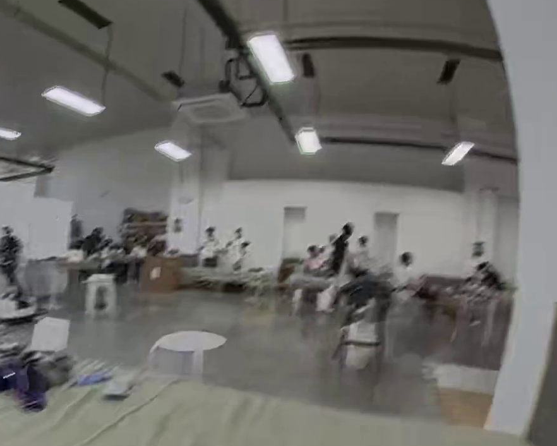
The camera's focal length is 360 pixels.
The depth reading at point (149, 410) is 0.75 meters.
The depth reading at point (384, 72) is 7.92 meters.
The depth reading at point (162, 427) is 0.68 meters.
